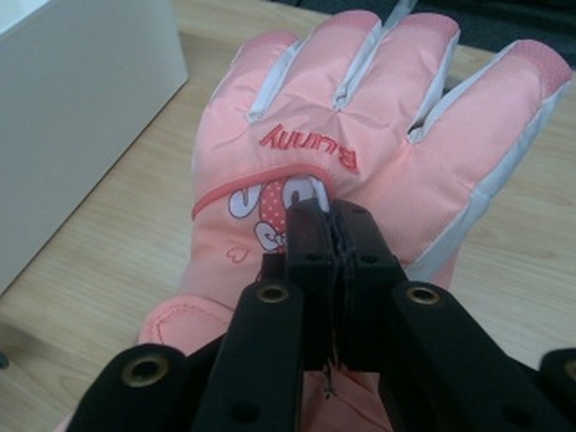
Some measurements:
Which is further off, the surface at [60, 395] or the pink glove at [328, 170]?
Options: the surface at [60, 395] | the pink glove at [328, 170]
the surface at [60, 395]
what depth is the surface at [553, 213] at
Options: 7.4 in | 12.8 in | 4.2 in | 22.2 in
12.8 in
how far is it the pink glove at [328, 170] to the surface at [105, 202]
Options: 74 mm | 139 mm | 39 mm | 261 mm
261 mm
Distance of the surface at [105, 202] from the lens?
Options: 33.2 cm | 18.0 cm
33.2 cm
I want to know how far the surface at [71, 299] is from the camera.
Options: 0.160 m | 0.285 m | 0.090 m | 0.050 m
0.285 m
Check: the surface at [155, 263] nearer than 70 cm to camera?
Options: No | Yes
Yes
